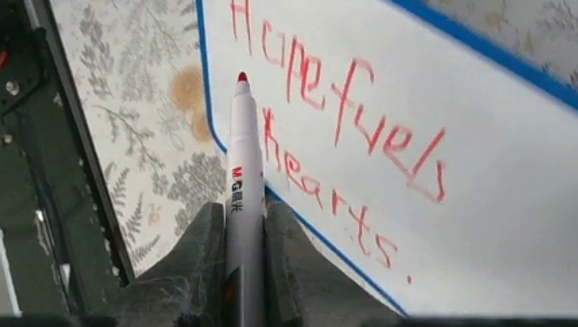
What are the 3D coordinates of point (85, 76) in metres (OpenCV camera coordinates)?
(-0.203, -0.087, 0.566)

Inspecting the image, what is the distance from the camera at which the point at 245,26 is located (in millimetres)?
331

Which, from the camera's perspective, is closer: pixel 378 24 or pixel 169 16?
pixel 378 24

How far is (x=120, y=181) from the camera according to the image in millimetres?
523

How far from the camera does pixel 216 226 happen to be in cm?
12.4

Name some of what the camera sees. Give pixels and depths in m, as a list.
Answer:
- white marker [245, 152]: 0.162 m

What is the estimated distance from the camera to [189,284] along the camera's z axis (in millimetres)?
91

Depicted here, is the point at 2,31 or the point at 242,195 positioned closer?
the point at 242,195

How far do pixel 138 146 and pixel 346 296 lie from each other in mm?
459

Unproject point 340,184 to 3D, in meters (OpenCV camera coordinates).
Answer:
(0.030, 0.012, 0.349)

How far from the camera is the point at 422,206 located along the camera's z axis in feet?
0.989

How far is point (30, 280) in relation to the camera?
0.544m

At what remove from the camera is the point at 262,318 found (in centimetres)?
11.4

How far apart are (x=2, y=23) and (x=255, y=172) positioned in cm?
55.2

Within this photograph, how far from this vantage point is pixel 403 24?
0.242 m

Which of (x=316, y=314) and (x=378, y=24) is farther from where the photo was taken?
(x=378, y=24)

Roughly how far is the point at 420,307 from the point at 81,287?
31.1cm
